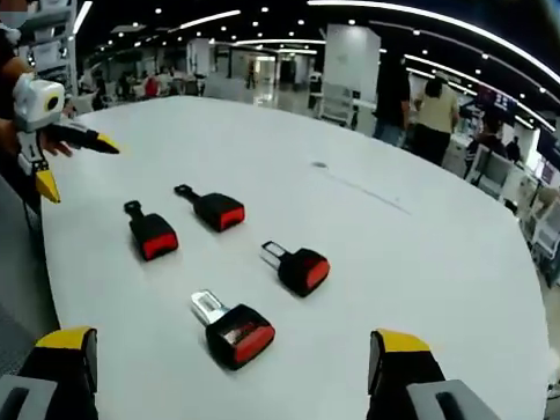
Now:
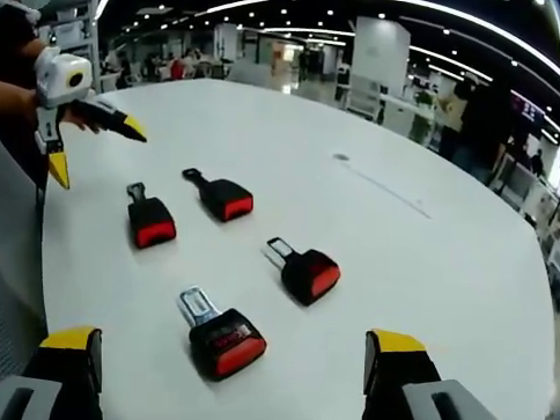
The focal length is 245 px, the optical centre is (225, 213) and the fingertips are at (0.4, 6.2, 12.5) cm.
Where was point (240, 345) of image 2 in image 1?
[252, 334]
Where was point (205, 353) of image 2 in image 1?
[222, 345]
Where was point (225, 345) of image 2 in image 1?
[239, 336]
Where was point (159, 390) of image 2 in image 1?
[183, 384]
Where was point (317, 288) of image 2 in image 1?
[311, 281]
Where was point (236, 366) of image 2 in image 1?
[251, 353]
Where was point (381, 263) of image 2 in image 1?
[366, 256]
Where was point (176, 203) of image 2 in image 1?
[173, 217]
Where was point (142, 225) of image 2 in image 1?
[146, 238]
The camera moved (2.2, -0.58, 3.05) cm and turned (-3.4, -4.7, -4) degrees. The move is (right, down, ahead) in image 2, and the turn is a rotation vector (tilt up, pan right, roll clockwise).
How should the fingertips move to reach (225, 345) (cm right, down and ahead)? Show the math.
Same point in image 1: (239, 336)
Lens distortion: significant, but it mostly cancels in the depth
Corrected for the turn = (239, 336) rotated by (3.4, 4.7, 4) degrees = (251, 320)
Disparity in x = 251 − 225 = 26 px
Pixels from centre = 251 − 225 = 26 px
Depth = (focal length × move right − pixels from centre × move ahead) / disparity = (245 × 2.2 − 26 × 3.05) / 26 = (539 − 79.3) / 26 = 459.7 / 26 = 17.7 cm
Right of the camera ≈ 0.0 cm
Down from the camera ≈ 10.6 cm
Offset = (right, down, depth) − fingertips = (0.0, 10.6, 17.7) − (0.4, 6.2, 12.5) = (-0.4, 4.4, 5.2) cm
Between the fingers? no
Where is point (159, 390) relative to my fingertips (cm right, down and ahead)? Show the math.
Same point in image 1: (183, 384)
Lens distortion: too large to triangulate
Estimated depth ≈ 15.6 cm
Right of the camera ≈ -5.4 cm
Down from the camera ≈ 14.4 cm
Offset = (right, down, depth) − fingertips = (-5.4, 14.4, 15.6) − (0.4, 6.2, 12.5) = (-5.8, 8.2, 3.1) cm
Between the fingers? no
